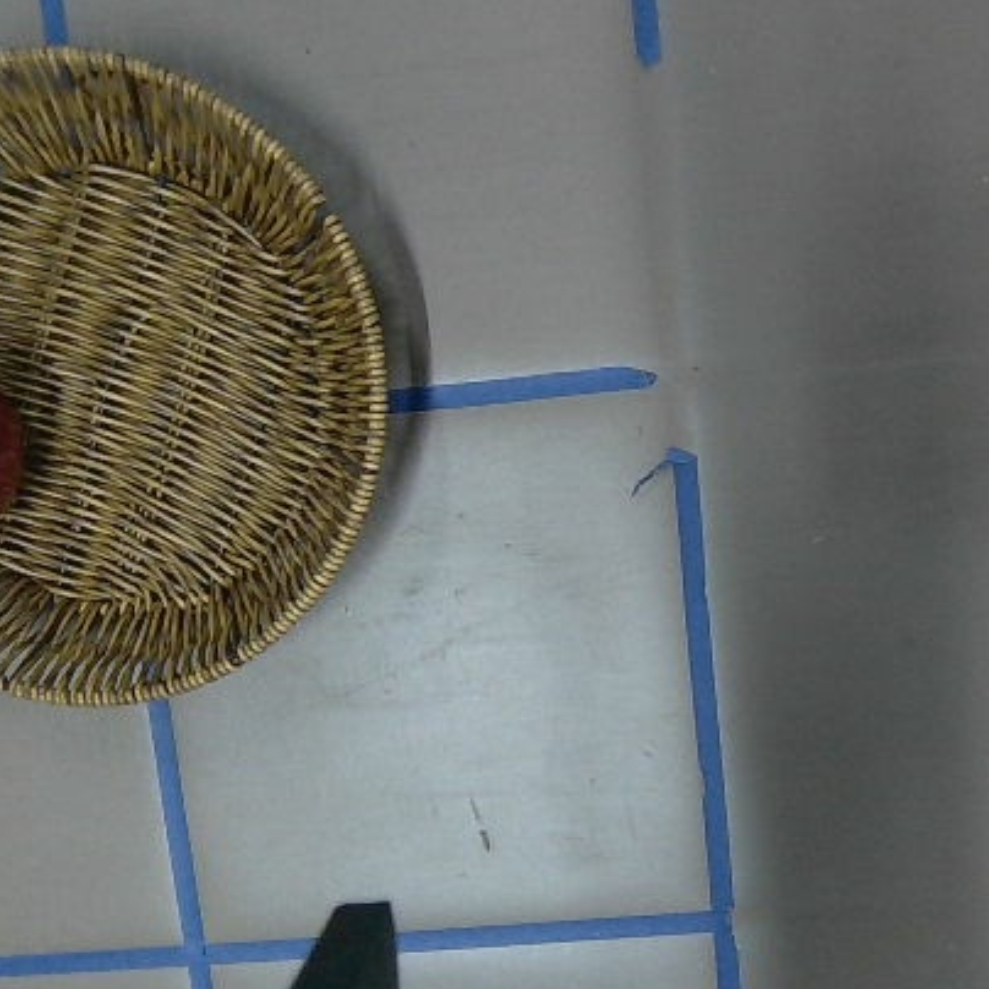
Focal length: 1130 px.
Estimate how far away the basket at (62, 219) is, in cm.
42.9
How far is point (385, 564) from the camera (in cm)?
48.0
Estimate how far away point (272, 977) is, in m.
0.511
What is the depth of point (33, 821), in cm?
50.6
